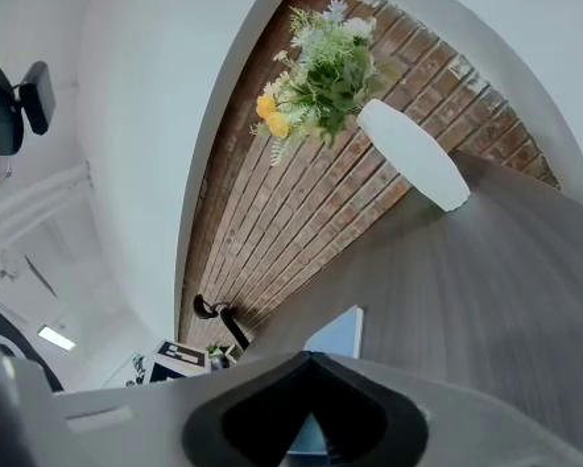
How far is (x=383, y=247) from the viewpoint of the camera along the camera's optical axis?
0.418 metres

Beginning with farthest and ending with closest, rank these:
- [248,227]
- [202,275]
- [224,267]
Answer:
[202,275] → [224,267] → [248,227]

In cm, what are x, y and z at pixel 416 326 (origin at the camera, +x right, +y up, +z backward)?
(12.9, -9.5, -16.9)

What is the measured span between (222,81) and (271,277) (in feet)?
2.807

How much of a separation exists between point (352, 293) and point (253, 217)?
24.17 inches

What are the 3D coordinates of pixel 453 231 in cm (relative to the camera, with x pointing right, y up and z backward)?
(22.1, 0.8, -22.6)

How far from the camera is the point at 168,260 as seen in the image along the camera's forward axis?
1234mm

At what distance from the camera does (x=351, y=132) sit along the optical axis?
0.553m

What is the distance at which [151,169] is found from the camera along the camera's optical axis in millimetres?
881

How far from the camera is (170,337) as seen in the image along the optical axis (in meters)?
2.715

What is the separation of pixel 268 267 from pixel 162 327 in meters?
2.808

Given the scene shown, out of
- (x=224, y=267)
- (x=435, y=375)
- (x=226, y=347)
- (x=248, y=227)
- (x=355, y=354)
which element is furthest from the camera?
(x=226, y=347)

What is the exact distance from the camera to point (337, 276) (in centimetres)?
56.3

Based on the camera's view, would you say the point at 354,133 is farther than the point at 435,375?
Yes

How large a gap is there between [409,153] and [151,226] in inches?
54.12

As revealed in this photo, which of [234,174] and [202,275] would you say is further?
[202,275]

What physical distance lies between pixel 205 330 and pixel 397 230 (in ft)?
7.456

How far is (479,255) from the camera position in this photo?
6.13 inches

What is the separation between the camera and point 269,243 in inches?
35.78

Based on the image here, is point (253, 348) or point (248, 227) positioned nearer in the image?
point (253, 348)

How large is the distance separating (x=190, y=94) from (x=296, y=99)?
555 millimetres

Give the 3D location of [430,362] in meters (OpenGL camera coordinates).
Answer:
(0.116, -0.106, -0.123)

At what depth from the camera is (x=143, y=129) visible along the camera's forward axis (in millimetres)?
789
